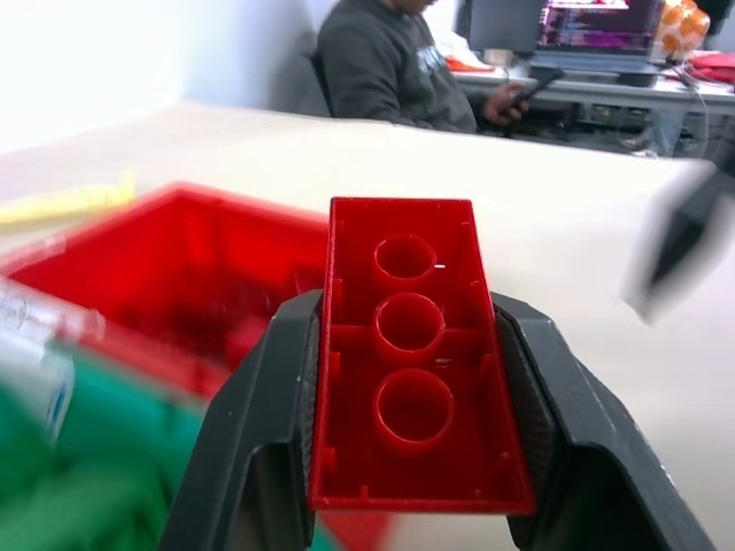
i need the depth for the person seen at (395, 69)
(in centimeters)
Around 95.5 cm
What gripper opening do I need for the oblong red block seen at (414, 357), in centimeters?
Around 3.1 cm
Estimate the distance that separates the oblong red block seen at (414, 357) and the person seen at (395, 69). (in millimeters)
Around 985 mm
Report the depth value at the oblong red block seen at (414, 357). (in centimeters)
Around 8.2 cm
